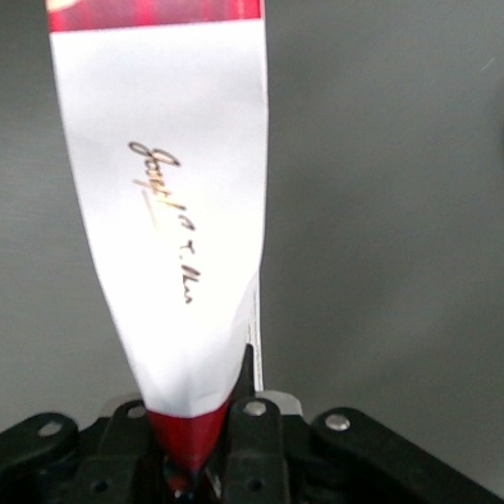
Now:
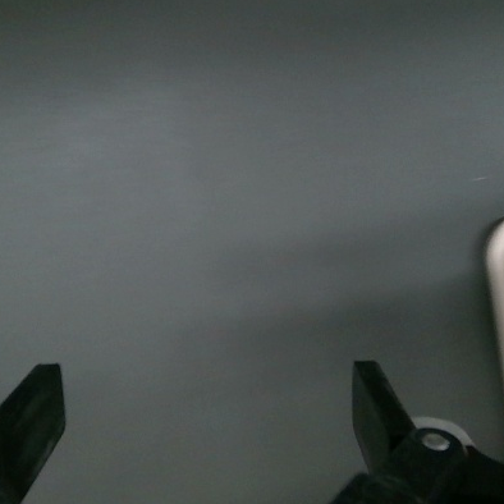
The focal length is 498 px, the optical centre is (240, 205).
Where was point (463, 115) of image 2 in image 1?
out of view
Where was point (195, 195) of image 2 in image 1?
hidden
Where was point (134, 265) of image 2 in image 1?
hidden
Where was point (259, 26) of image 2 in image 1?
out of view
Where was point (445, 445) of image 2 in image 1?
on the gripper
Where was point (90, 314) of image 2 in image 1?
hidden
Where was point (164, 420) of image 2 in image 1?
hidden
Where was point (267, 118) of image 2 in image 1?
[304, 39]
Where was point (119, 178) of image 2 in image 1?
hidden
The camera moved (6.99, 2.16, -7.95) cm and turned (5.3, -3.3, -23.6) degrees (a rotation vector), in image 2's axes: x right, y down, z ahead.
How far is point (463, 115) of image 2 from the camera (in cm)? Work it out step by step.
Same point in image 1: out of view, so can't triangulate
Estimated depth ≈ 40.0 cm
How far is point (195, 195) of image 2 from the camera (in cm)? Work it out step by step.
Same point in image 1: hidden, so can't triangulate
Estimated depth ≈ 40.3 cm
